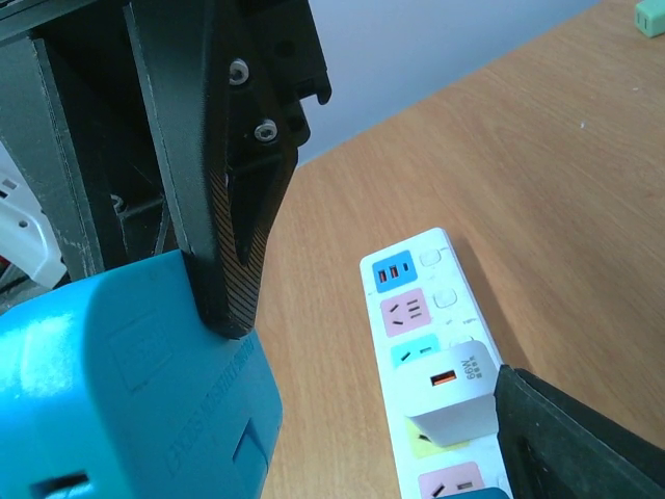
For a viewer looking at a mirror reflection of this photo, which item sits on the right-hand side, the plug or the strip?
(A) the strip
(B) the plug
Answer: (B)
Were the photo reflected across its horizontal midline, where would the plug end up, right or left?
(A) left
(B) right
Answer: (A)
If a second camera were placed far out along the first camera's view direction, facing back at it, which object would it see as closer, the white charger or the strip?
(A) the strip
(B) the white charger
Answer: (A)
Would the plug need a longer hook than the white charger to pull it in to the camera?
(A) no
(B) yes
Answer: (A)
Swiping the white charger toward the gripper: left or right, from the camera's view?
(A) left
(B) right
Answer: (A)
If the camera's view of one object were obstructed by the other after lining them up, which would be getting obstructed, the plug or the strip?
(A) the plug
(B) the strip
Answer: (B)
